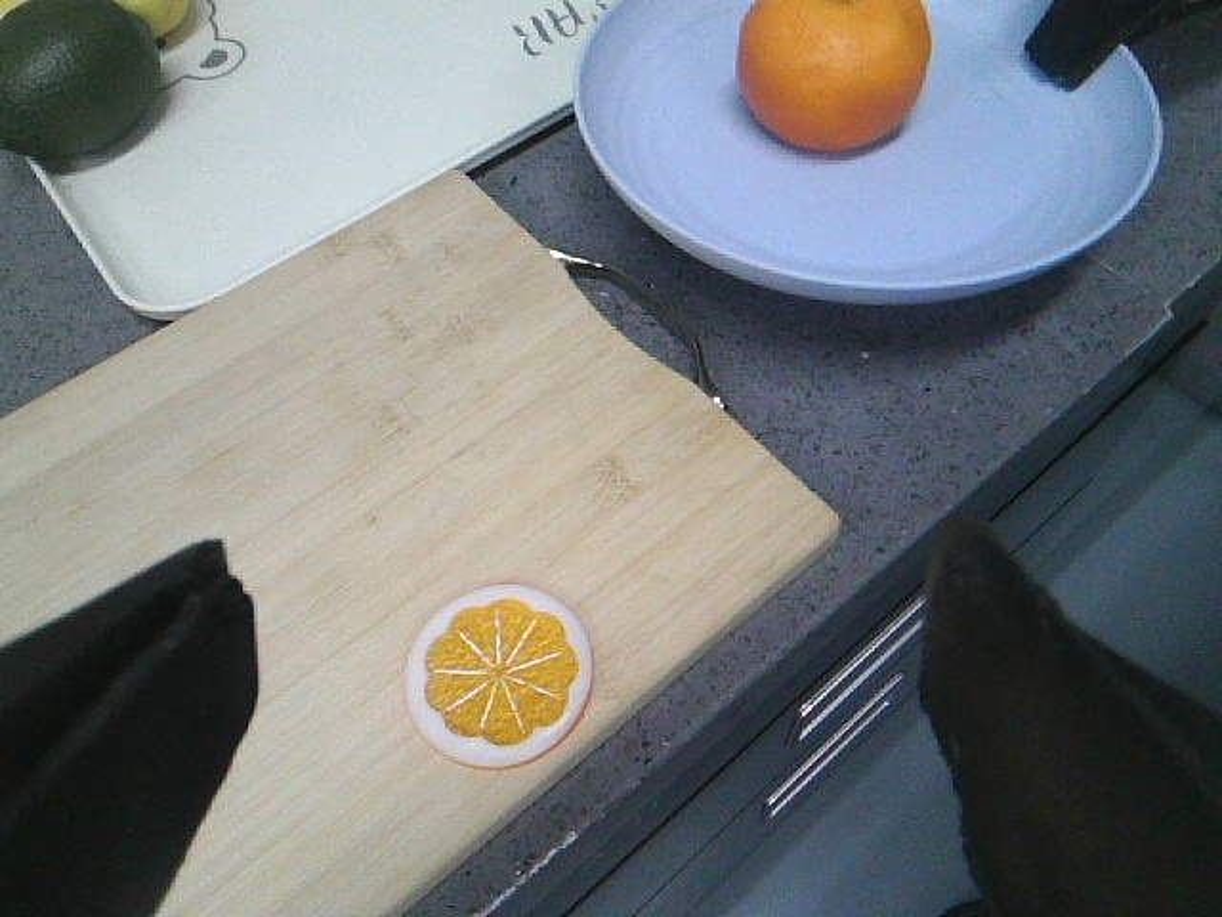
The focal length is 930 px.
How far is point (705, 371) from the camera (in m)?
0.367
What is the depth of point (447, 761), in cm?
27.9
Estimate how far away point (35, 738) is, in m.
0.068
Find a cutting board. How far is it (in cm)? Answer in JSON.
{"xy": [405, 421], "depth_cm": 34.9}
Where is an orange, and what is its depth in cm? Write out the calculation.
Location: (829, 67)
Endpoints: (737, 75), (925, 75)
Size in the image = 925 - 737 = 188 px
Actual size ≈ 7.5 cm
Depth = focal length · actual size / size in the image = 930 · 7.5 / 188 = 37.1 cm
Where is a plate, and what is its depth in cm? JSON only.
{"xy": [1007, 170], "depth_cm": 39.1}
